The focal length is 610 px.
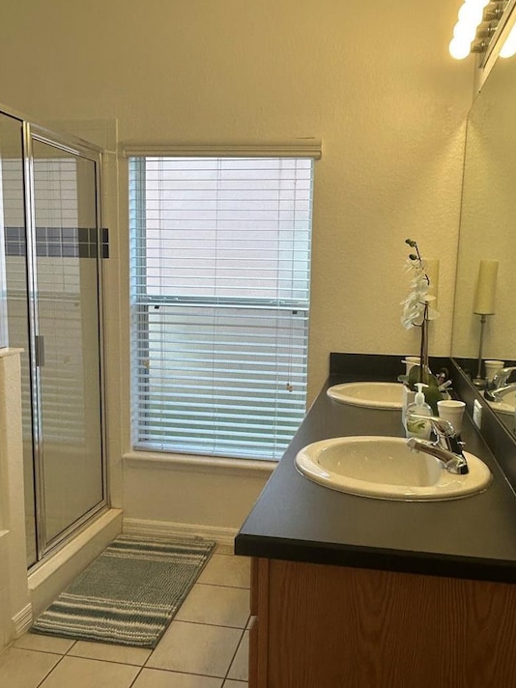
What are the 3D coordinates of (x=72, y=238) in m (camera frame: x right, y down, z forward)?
(-0.82, -0.47, 2.71)

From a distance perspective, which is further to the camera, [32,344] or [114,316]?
[114,316]

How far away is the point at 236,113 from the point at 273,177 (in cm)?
32

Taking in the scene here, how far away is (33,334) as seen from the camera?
7.91 ft

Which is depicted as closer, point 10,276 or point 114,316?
point 10,276

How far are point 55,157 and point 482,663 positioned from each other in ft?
7.81

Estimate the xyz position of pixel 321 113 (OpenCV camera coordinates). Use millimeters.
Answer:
(275, -996, 2642)

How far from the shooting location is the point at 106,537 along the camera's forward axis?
2.87m

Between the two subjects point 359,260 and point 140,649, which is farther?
point 359,260

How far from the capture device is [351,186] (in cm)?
265

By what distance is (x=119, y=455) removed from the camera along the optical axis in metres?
3.01

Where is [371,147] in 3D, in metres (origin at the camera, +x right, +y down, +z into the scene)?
(0.49, -0.84, 2.61)

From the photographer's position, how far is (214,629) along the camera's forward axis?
2220 mm

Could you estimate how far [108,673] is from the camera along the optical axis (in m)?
1.98

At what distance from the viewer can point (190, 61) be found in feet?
8.96

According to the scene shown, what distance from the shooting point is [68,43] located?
9.23 feet

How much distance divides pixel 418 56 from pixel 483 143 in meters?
0.67

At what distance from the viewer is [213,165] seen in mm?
2798

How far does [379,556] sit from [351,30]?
90.3 inches

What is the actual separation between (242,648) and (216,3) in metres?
2.62

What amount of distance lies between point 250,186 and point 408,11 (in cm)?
96
